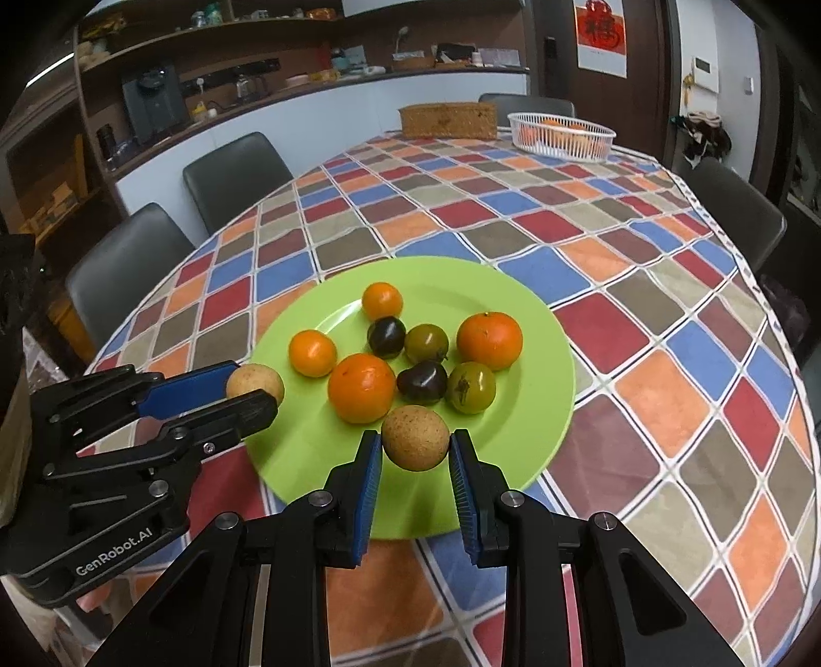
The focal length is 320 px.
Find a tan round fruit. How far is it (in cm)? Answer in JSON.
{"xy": [414, 434], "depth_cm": 11.2}
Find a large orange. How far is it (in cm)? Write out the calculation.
Pixel: (360, 383)
Opposite edges: (355, 423), (366, 354)
Apparent span = √((366 - 355)² + (423 - 354)²) = 70 px
Real span ≈ 3.9 cm
Distance = focal length · real span / apparent span = 320 · 3.9 / 70 = 17.8 cm
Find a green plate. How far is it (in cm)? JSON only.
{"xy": [520, 431], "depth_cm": 16.0}
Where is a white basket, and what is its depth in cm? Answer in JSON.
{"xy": [554, 140], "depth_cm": 52.2}
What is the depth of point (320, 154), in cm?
123.7
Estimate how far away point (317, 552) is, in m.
0.061
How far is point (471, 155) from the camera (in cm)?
55.2
